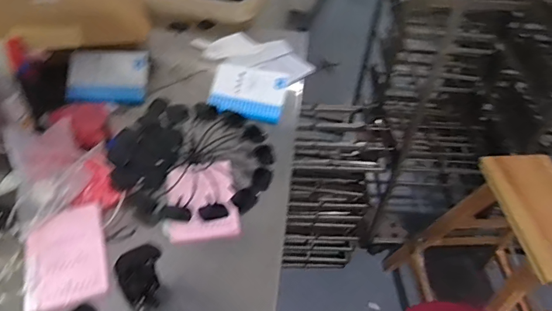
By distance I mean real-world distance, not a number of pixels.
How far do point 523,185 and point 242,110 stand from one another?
71.7 cm

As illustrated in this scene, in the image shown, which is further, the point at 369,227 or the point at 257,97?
the point at 369,227

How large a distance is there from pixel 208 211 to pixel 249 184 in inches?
4.20

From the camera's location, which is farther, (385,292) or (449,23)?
(385,292)

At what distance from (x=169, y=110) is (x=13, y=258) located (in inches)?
16.93

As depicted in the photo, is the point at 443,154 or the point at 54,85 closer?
the point at 54,85

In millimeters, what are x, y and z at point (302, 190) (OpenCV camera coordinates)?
(88, 116, 1476)

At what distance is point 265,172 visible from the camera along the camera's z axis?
0.932 m

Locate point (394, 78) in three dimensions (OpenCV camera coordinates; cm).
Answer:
(43.3, -28.0, 163.3)

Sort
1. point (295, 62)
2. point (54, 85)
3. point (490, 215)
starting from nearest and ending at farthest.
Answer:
point (54, 85), point (295, 62), point (490, 215)

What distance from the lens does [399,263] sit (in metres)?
1.624

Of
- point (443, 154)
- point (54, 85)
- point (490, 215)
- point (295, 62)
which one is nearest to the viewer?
point (54, 85)

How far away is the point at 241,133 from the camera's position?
0.989 meters

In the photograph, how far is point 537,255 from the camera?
1031 mm

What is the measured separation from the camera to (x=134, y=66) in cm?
106.1

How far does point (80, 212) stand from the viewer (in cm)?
81.1

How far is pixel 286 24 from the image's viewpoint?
2597mm

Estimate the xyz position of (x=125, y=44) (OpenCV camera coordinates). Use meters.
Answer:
(-0.363, -0.268, 1.081)

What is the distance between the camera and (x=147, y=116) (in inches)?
40.55

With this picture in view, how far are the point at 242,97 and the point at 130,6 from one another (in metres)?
0.406

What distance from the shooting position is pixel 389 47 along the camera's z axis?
1663mm

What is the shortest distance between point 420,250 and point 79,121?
1.134 metres

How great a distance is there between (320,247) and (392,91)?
0.635 meters
